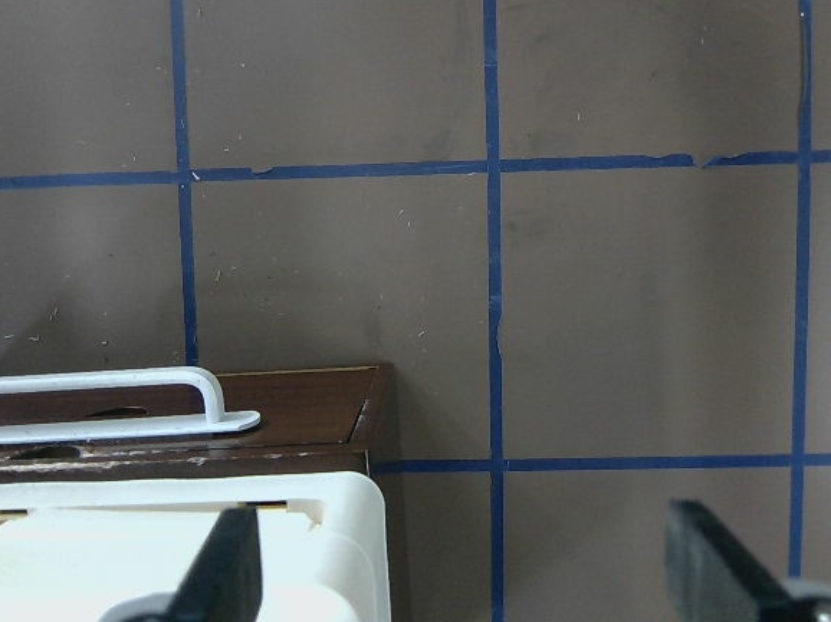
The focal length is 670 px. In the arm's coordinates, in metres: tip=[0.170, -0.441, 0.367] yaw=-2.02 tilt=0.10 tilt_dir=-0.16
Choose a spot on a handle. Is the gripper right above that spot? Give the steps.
Handle: at (219, 421)
Where the gripper would land: (442, 347)
Gap right in the image ~ -0.133 m
Gap up in the image ~ -0.025 m
Image right, in the arm's axes = (cos(yaw), sin(yaw)) = (cos(-2.02), sin(-2.02)) = (-0.434, -0.901)
Image up, in the arm's axes = (-sin(yaw), cos(yaw)) = (0.901, -0.434)
Move = gap right * image right + gap up * image up = -0.133 * (-0.434, -0.901) + (-0.025) * (0.901, -0.434) = (0.035, 0.131) m
New position = tip + move = (0.170, -0.441) + (0.035, 0.131) = (0.205, -0.310) m
Length of the move = sqrt(0.035**2 + 0.131**2) = 0.136 m
Lined up (within 0.02 m)? 0.136 >= 0.02, so no
